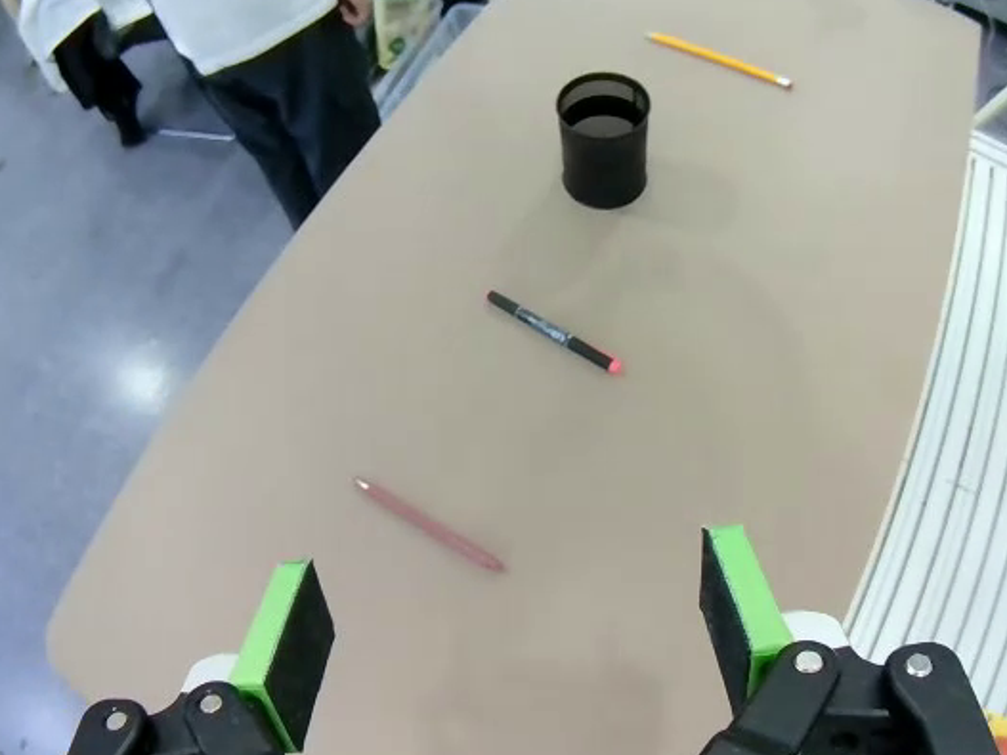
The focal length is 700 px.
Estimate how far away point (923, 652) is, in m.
0.09
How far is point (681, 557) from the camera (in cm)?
50.4
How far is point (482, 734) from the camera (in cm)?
46.7
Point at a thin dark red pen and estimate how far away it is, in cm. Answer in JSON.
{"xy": [386, 497], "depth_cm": 55.2}
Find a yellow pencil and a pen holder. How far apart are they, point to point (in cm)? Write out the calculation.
Yellow pencil: pixel (662, 39), depth ≈ 72.9 cm
Pen holder: pixel (602, 106), depth ≈ 61.1 cm
Difference across the image ≈ 16.5 cm
Depth difference = 72.9 − 61.1 = 11.8 cm
Straight-line distance = √(difference across the image² + depth difference²) = √(16.5² + 11.8²) = 20.3 cm
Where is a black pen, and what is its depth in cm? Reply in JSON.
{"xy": [560, 335], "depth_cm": 58.6}
